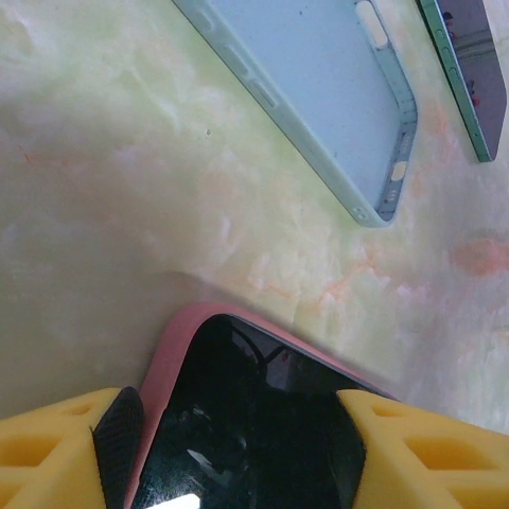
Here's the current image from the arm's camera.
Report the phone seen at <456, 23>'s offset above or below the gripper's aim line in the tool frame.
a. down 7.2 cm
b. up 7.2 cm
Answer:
b.
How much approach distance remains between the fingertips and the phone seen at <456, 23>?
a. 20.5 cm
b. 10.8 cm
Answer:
a.
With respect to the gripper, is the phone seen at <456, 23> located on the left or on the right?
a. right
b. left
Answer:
a.
